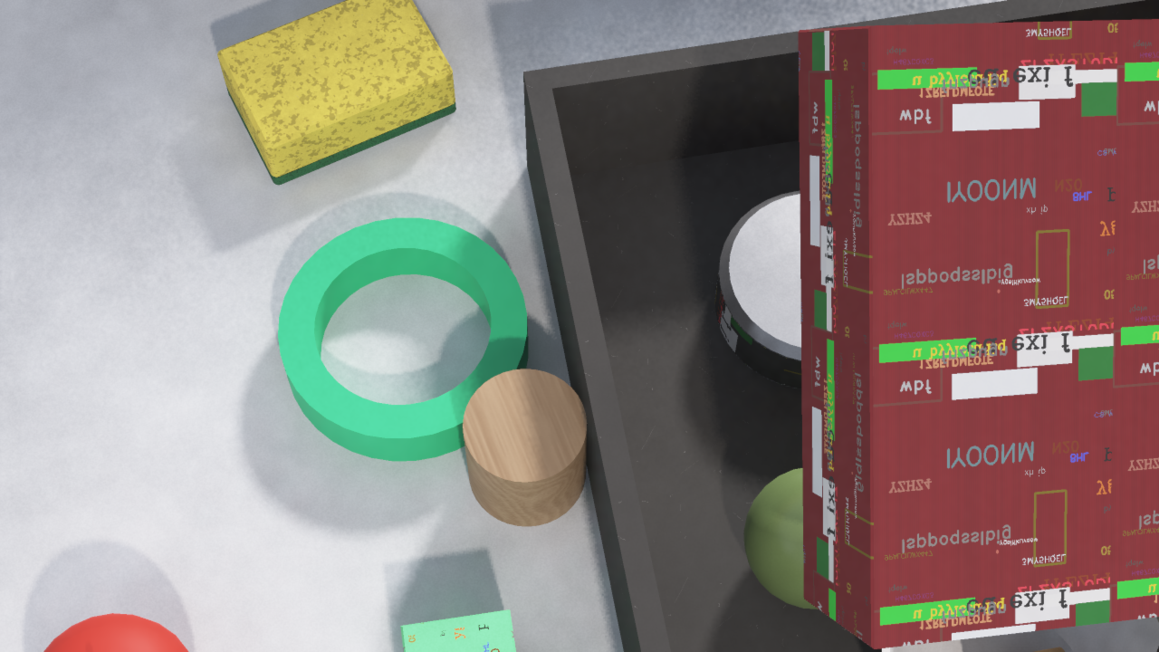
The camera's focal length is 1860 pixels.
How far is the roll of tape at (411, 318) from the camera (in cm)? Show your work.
Actual size: about 10.9 cm
Endpoints: (322, 432), (476, 237)
Apparent size = sqrt((476 - 322)^2 + (432 - 237)^2) = 248 px
Depth = focal length * actual size / apparent size = 1860 * 10.9 / 248 = 81.8 cm
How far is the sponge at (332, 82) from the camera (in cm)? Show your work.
Actual size: about 9.5 cm
Endpoints: (241, 121), (435, 40)
Apparent size = sqrt((435 - 241)^2 + (121 - 40)^2) = 210 px
Depth = focal length * actual size / apparent size = 1860 * 9.5 / 210 = 84.1 cm
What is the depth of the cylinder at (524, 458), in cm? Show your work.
Actual size: about 6.7 cm
Endpoints: (524, 369), (524, 525)
Apparent size = 525 - 369 = 156 px
Depth = focal length * actual size / apparent size = 1860 * 6.7 / 156 = 79.9 cm
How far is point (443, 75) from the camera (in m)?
0.85
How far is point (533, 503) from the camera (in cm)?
76.2
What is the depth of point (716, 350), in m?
0.82
